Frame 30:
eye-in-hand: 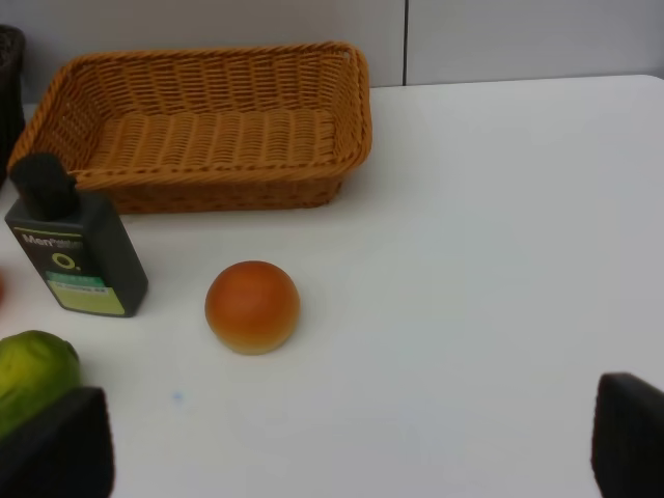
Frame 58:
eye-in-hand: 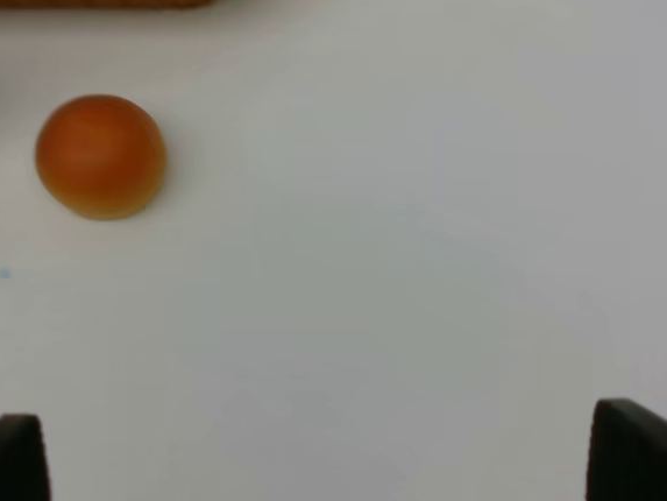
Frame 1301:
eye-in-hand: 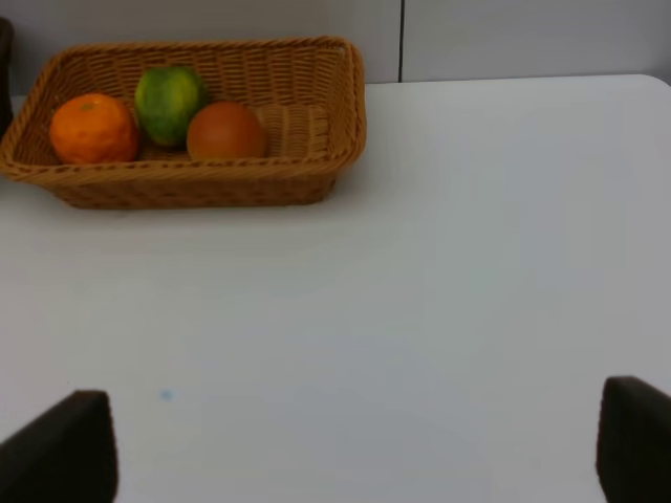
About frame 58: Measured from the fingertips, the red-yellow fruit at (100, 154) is 26.1 cm away.
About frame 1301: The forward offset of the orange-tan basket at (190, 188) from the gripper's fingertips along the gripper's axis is 38.9 cm.
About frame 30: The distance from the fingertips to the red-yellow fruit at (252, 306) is 30.4 cm.
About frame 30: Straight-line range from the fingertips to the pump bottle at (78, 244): 33.5 cm.
